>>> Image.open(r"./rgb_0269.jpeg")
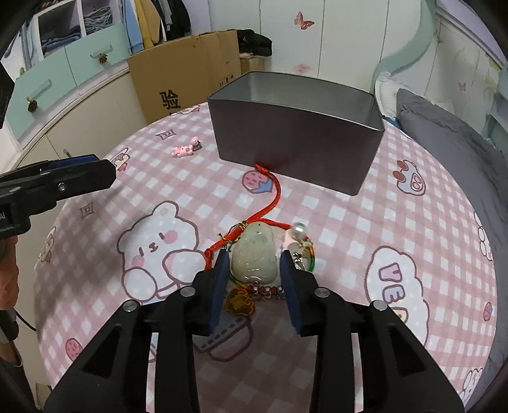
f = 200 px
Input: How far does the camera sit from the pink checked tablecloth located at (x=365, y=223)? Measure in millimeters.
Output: 140 millimetres
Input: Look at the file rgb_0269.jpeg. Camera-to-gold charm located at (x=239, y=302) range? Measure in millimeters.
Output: 105 millimetres
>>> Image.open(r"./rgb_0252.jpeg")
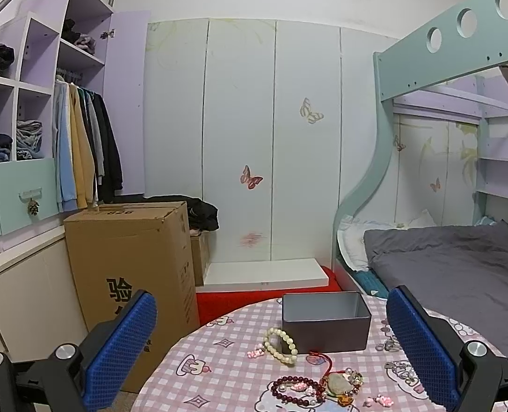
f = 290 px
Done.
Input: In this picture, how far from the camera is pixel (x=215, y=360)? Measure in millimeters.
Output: 410 millimetres
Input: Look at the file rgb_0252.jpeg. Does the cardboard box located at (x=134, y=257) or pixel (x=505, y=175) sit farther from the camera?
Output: Pixel (x=505, y=175)
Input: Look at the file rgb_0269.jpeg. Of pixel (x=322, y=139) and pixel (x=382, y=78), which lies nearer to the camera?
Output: Pixel (x=322, y=139)
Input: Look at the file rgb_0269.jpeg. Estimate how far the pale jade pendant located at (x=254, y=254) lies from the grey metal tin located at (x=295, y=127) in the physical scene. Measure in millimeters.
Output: 94 millimetres
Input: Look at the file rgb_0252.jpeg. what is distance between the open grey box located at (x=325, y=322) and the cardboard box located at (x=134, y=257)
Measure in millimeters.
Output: 748 millimetres
